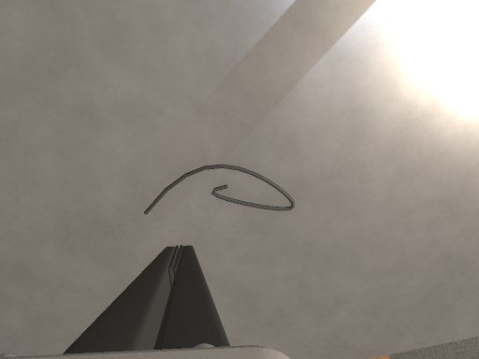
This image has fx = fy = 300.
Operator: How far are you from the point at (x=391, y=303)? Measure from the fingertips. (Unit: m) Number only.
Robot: 0.433
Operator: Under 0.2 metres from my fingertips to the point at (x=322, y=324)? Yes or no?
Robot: No.
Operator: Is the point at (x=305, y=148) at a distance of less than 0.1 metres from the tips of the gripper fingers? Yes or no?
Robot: No.
